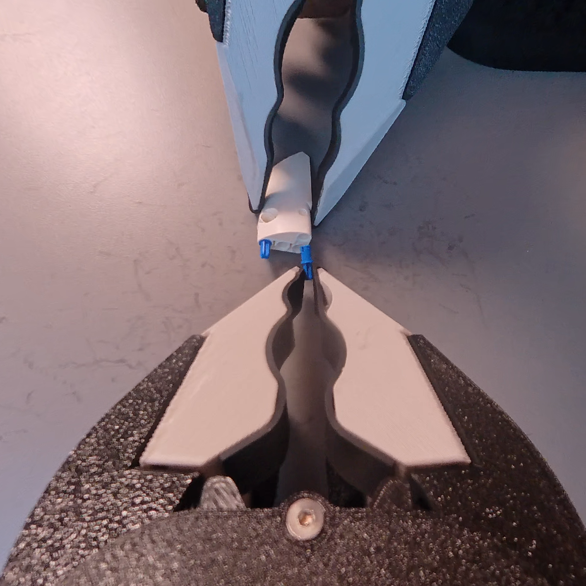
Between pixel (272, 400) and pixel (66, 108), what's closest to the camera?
pixel (272, 400)
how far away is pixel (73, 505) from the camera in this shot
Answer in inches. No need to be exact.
2
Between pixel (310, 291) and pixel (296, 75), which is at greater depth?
pixel (296, 75)
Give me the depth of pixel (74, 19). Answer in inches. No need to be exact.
7
